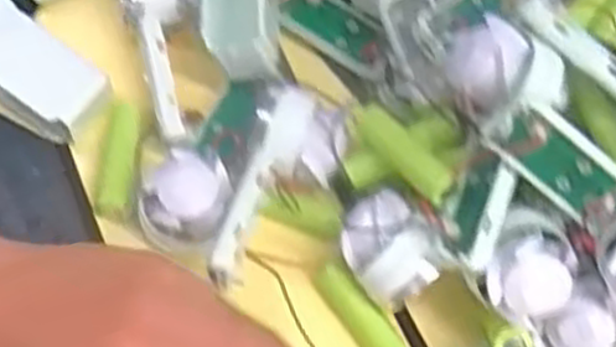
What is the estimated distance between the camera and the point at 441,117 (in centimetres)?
37.1

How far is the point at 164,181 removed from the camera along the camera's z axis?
1.171 feet

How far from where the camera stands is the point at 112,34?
0.428 m

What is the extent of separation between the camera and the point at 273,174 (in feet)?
1.218

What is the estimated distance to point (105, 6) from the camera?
42.5cm

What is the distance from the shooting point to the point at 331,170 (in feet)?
1.245

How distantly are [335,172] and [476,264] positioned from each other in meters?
0.078

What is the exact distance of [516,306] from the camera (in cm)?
33.5

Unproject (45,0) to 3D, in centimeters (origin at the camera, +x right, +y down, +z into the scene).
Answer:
(-12.4, -8.1, 41.4)

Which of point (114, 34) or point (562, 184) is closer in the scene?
point (562, 184)

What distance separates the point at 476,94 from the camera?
33.6 centimetres

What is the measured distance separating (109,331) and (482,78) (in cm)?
16.0

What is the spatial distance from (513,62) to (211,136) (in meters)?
0.133

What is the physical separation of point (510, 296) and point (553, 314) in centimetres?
2.1

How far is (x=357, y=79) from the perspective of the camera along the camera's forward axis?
414 mm

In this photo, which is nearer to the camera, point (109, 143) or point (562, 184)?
point (562, 184)

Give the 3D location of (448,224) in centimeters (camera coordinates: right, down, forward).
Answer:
(5.3, 1.9, 34.7)

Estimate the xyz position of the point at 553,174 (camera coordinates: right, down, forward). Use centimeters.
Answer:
(8.8, 0.0, 33.3)

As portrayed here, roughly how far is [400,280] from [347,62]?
0.112m

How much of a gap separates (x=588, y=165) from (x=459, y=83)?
54 mm
